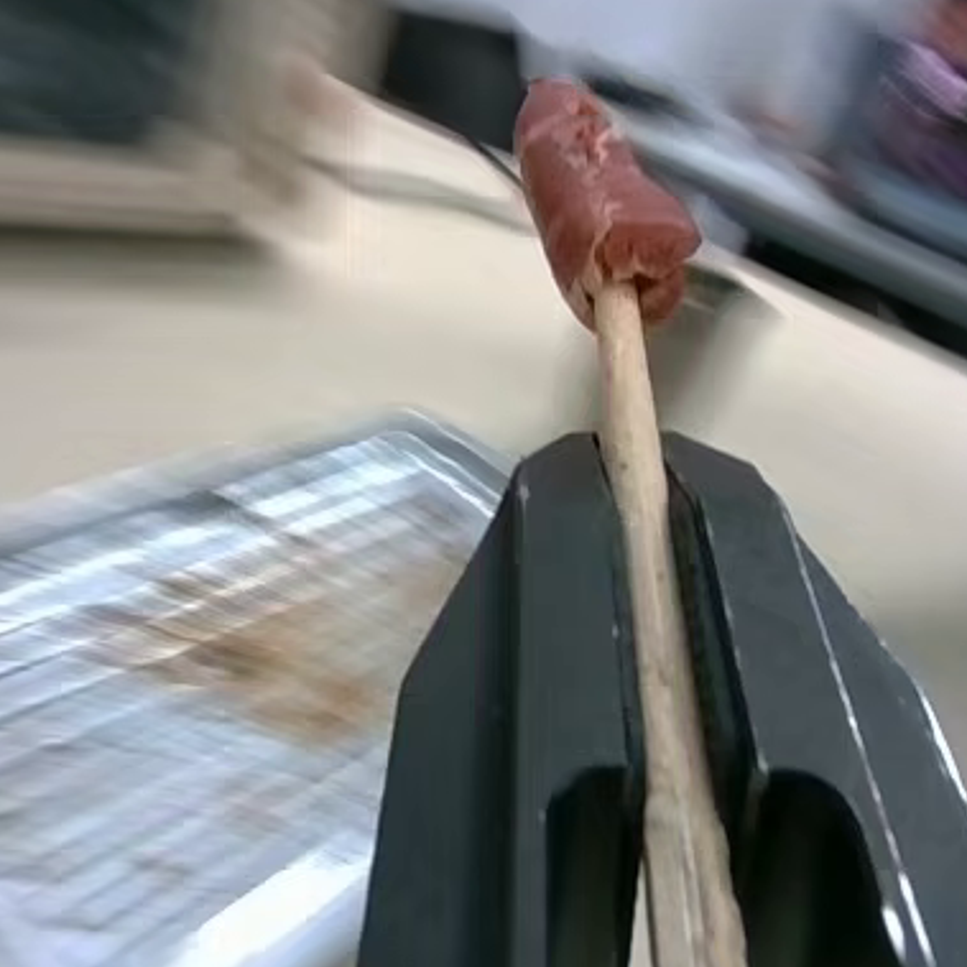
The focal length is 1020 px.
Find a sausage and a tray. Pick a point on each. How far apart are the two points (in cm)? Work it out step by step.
Sausage: pixel (611, 228), depth ≈ 12.4 cm
Tray: pixel (77, 738), depth ≈ 19.4 cm
Difference in the image plane ≈ 13.2 cm
Depth difference = 19.4 - 12.4 = 7.0 cm
Distance = sqrt(difference in the image plane^2 + depth difference^2) = sqrt(13.2^2 + 7.0^2) = 14.9 cm
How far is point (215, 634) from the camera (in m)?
0.23
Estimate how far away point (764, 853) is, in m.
0.06
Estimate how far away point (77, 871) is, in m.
0.17
